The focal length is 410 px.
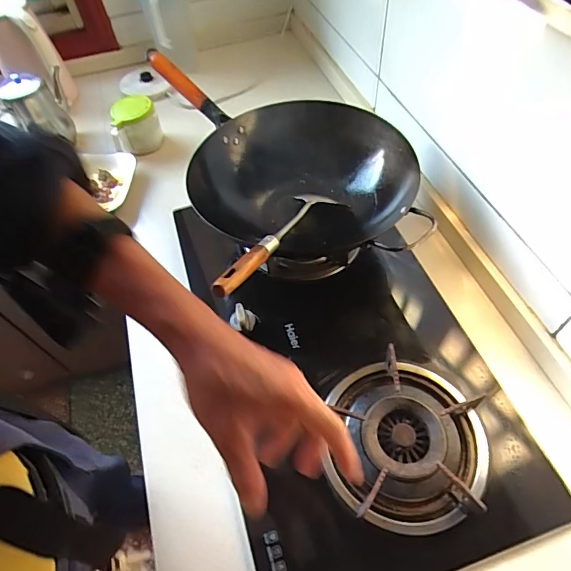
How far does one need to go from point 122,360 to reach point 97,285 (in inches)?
43.67

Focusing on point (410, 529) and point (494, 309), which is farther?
point (494, 309)

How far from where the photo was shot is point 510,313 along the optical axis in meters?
0.642

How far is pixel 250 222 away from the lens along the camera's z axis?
660 millimetres

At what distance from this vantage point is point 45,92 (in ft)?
2.946

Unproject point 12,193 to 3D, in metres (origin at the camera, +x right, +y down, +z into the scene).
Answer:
(-0.184, -0.062, 0.279)

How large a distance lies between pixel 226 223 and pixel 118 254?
1.252 feet

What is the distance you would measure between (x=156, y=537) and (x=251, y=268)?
36.0cm

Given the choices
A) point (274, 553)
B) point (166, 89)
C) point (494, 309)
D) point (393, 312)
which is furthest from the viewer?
point (393, 312)

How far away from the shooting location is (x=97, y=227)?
0.954 feet

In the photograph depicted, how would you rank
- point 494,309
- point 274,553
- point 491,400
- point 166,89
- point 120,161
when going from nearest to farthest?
point 274,553 → point 494,309 → point 491,400 → point 120,161 → point 166,89

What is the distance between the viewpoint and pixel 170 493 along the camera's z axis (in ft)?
1.830

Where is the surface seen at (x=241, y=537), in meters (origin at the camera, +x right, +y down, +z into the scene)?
(-0.054, 0.314, 0.515)

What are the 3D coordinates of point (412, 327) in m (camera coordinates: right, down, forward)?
(0.338, 0.113, 1.108)

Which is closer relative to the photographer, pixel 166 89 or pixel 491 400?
pixel 491 400

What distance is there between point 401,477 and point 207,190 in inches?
19.53

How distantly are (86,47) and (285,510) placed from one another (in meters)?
1.209

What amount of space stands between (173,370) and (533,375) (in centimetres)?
55.1

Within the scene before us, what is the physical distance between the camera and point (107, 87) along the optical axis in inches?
42.66

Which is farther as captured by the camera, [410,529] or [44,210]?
[410,529]

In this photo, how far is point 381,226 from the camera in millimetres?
617

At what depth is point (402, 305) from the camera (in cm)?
110.1

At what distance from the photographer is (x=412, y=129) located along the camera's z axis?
3.315 ft
